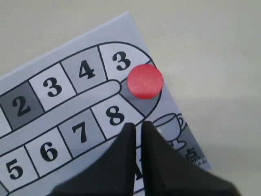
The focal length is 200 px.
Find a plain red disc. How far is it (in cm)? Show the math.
Location: (145, 81)
Edges: (133, 68), (156, 95)
Span in the image = √((156 − 133)² + (95 − 68)²) = 35 px
Actual span ≈ 3.3 cm
Distance = focal length × actual span / span in the image = 200 × 3.3 / 35 = 18.9 cm
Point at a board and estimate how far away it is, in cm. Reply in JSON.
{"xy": [53, 87], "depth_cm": 24.7}
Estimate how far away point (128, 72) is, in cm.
24.2
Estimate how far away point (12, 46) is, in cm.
25.2
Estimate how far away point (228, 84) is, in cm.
23.3
